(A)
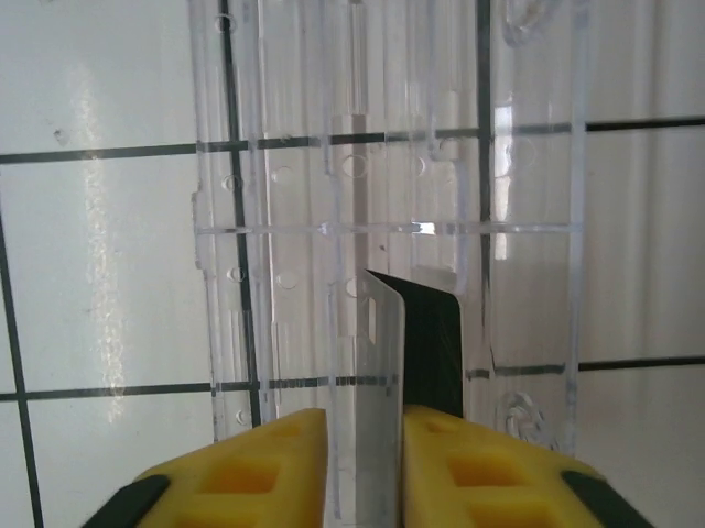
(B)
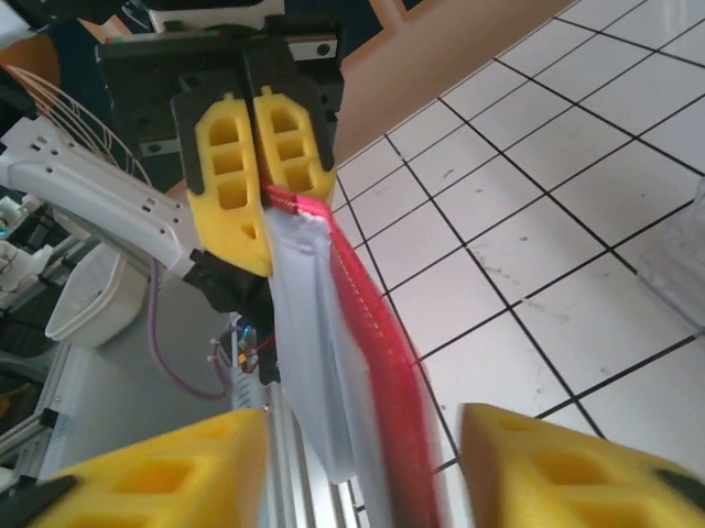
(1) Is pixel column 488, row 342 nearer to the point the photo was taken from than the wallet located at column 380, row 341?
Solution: nope
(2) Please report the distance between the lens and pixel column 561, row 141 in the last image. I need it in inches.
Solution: Looks like 19.2 in.
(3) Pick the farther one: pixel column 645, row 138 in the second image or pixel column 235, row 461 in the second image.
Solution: Pixel column 645, row 138 in the second image sits farther back.
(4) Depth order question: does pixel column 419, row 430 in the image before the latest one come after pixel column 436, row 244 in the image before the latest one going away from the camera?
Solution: nope
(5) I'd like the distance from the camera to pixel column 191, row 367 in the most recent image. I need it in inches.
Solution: About 24.1 in.
